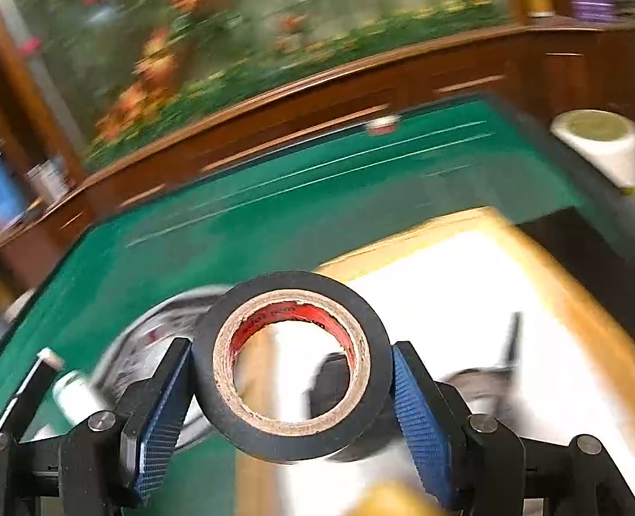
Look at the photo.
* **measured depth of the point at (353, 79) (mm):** 1171
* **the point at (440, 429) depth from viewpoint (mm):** 79
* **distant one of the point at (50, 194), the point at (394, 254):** point at (50, 194)
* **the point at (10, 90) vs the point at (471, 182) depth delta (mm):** 819
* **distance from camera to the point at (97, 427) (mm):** 71
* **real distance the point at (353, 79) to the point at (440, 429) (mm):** 1261
